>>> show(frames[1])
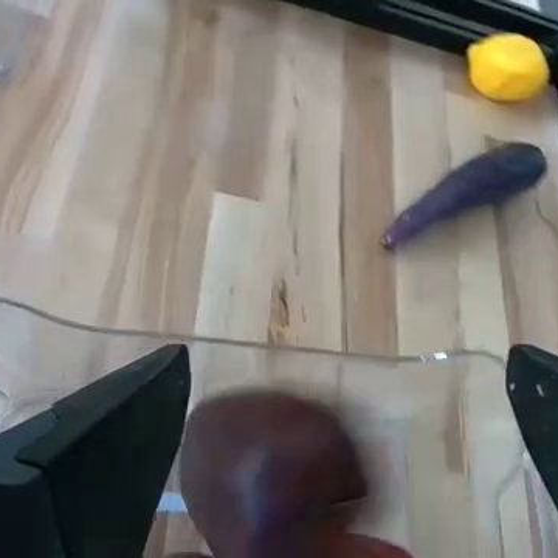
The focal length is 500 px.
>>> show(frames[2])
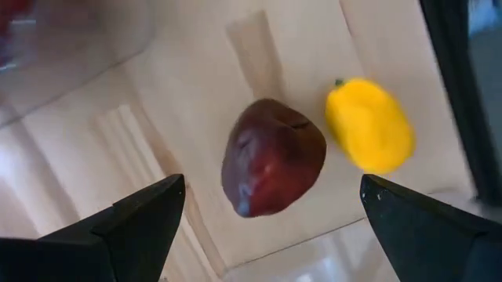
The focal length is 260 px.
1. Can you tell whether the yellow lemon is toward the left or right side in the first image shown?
right
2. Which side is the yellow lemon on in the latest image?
right
